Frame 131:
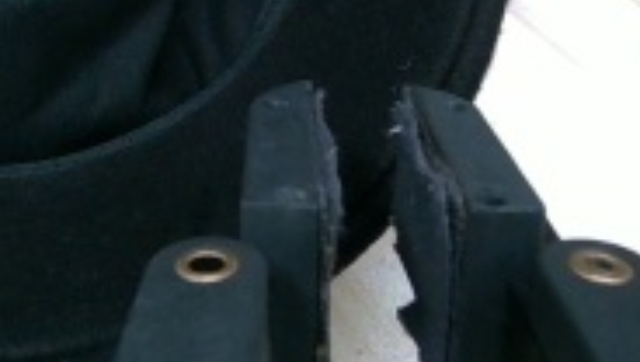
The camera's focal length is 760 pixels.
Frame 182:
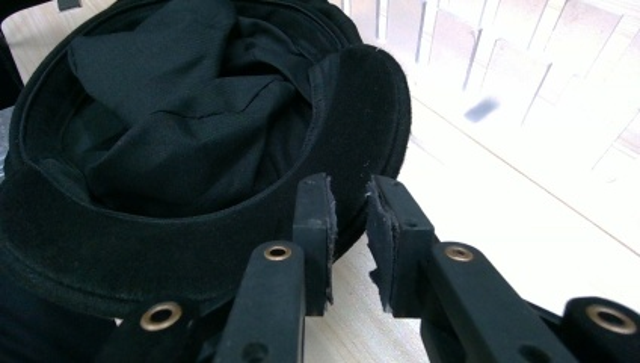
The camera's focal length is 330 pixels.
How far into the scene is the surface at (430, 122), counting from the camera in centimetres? approximately 22.1 cm
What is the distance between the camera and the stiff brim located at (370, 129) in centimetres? approximately 16.5 cm
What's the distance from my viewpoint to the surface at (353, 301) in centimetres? approximately 15.7 cm
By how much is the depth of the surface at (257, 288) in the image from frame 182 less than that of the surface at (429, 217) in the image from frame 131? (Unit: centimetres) 2.5 cm
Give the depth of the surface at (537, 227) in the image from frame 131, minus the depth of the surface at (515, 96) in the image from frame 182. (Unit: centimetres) -9.6 cm
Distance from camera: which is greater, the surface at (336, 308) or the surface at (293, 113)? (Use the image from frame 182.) the surface at (293, 113)
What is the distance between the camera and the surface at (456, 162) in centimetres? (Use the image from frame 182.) approximately 20.2 cm
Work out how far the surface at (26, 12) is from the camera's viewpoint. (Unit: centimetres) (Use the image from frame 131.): approximately 17.1 cm
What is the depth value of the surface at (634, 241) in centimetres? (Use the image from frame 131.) approximately 18.0 cm
